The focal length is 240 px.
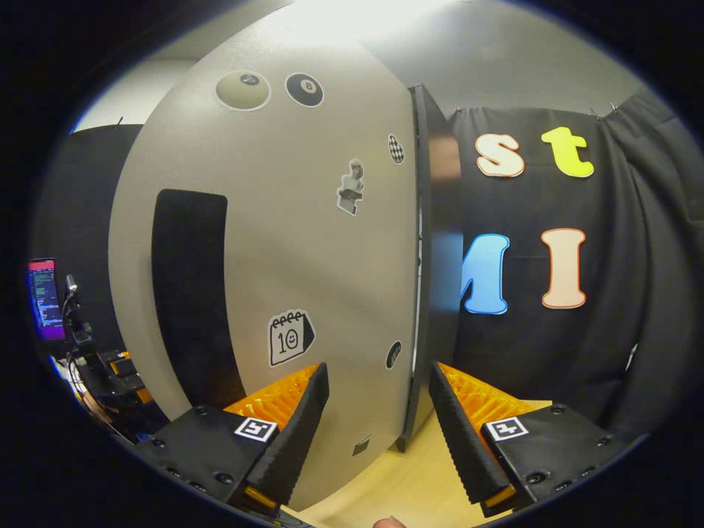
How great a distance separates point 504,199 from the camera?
2.077 feet

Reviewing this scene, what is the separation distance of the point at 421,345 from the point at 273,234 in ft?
1.014

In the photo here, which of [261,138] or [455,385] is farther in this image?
[261,138]

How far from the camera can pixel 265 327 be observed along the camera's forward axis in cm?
14.5

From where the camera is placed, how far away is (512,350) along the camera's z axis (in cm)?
59.8

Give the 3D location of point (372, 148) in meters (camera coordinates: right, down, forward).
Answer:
(0.019, -0.145, 0.229)

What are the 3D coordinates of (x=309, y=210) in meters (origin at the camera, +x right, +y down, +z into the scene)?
(-0.033, -0.046, 0.173)

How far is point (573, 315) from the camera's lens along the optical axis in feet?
1.547

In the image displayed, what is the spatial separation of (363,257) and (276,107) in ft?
0.572

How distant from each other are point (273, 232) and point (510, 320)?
0.768 meters

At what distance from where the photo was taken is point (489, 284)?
0.665 meters

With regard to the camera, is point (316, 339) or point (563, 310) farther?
point (563, 310)

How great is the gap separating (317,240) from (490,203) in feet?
2.350

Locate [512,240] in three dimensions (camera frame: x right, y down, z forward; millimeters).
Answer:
(512, -89, 620)

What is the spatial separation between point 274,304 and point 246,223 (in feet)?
0.208

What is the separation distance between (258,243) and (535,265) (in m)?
0.766

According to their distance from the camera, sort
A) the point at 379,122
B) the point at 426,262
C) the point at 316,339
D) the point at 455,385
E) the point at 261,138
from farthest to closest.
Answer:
the point at 426,262 → the point at 379,122 → the point at 316,339 → the point at 261,138 → the point at 455,385

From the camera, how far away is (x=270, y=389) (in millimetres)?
106

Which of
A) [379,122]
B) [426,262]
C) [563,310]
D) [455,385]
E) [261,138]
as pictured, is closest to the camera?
[455,385]

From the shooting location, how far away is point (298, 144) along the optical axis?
0.154m

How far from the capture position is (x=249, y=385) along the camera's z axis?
0.413 ft

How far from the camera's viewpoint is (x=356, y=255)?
22.2 cm

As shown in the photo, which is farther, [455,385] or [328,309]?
[328,309]
